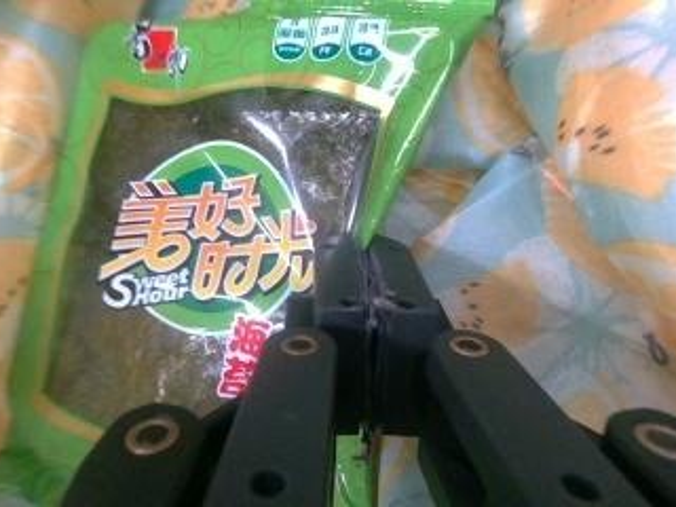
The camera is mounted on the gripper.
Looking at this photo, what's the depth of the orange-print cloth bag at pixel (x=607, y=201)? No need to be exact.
The orange-print cloth bag at pixel (x=607, y=201) sits about 80 millimetres away.
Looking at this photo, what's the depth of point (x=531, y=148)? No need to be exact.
Point (x=531, y=148) sits about 99 millimetres away.
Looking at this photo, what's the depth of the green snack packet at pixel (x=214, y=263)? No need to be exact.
The green snack packet at pixel (x=214, y=263) sits about 95 millimetres away.
